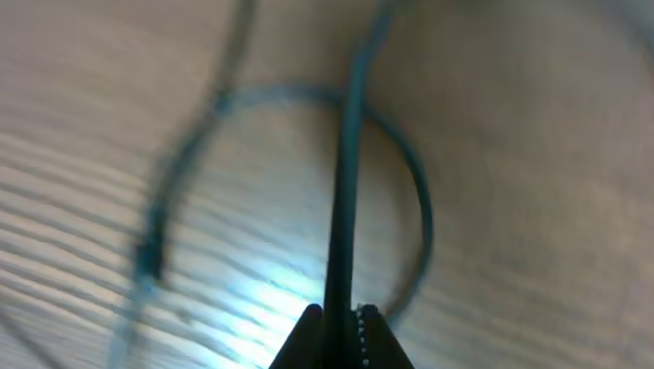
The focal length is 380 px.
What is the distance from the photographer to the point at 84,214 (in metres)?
0.18

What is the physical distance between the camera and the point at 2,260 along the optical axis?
18.3cm

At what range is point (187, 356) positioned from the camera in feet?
0.60

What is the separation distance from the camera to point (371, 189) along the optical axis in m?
0.17

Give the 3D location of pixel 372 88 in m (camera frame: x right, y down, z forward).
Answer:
(0.020, -0.041, 0.165)

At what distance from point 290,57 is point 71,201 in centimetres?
12.0

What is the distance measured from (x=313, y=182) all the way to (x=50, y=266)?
13.0 centimetres

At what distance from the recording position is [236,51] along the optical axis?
0.17m

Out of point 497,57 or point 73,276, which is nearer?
point 497,57

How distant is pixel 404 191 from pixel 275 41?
0.279 ft

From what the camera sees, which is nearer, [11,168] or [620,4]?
[620,4]

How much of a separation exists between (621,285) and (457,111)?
11.0 cm

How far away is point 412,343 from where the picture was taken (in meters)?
0.18

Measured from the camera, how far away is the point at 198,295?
7.07 inches

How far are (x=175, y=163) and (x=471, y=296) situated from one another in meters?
0.15

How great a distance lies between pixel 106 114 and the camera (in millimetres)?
173

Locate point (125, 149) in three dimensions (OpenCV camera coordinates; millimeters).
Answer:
(-90, -15, 175)

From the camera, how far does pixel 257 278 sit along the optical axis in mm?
177

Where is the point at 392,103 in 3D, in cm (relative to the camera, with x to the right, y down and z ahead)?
(2.8, -3.5, 16.6)

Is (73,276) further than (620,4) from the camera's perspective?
Yes

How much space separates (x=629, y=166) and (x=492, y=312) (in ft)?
0.29
